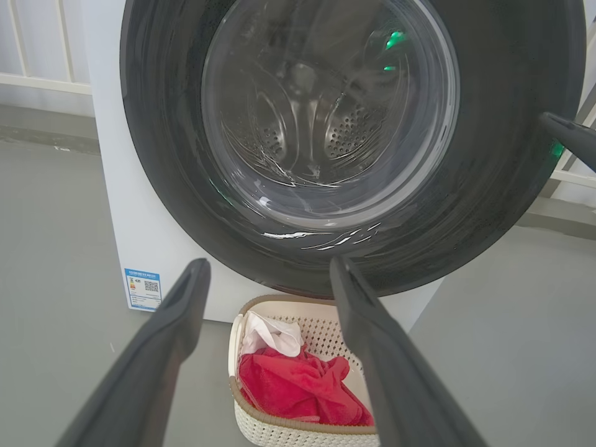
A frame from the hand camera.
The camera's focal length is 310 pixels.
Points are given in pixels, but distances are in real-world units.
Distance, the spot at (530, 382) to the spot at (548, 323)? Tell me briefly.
Around 25.7 cm, point to point.
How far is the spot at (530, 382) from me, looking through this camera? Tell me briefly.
67.1 cm or so.
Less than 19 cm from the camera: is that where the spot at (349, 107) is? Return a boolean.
False
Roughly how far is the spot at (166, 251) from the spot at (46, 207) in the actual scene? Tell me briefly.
Somewhere around 60.9 cm.
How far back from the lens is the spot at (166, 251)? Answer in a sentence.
The spot at (166, 251) sits about 50.9 cm away.
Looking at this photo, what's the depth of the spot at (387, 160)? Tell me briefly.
Maybe 45.1 cm.
